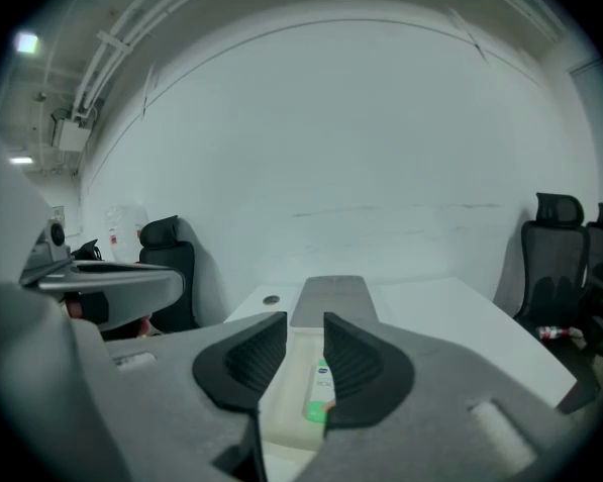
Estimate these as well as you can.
Q1. Which is farther from the spot the photo was taken from, the spot at [319, 288] or the spot at [202, 310]? Reply in plain English.
A1. The spot at [202, 310], it's more distant.

Q2. What is the depth value of the spot at [440, 248] (cm)? Reply in plain English.
A2. Its depth is about 51.8 cm.

Q3. Which is nearer to us in this shot, the spot at [162, 235] or the spot at [423, 285]? Reply in plain English.
A3. The nearer one is the spot at [423, 285].

Q4. How far back from the lens is the spot at [300, 271] (cm)? Reply in plain English.
A4. Roughly 66.0 cm from the viewpoint.

Q5. Estimate depth: the spot at [333, 116]. [cm] Reply in plain English.
A5. The depth is 49.4 cm.

